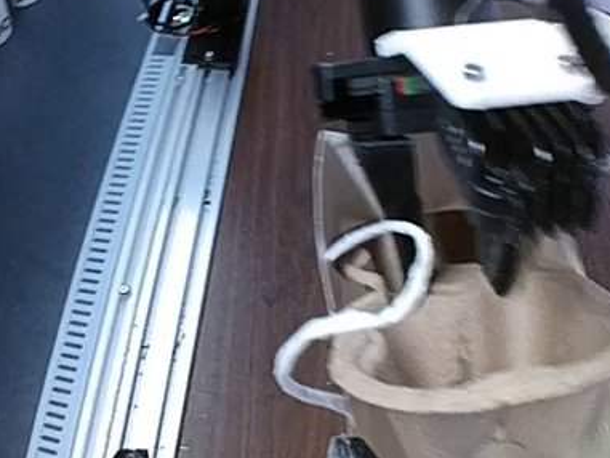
> How far off is the surface at (559, 106) from the surface at (232, 76)?
(A) 0.554 m
(B) 0.903 m
A
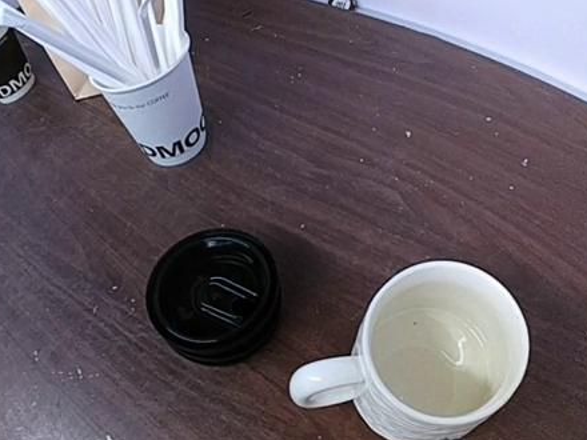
> How far off is the surface at (550, 203) from the surface at (318, 46)?
(A) 0.300 m
(B) 0.614 m
(C) 0.146 m
(D) 1.258 m
A
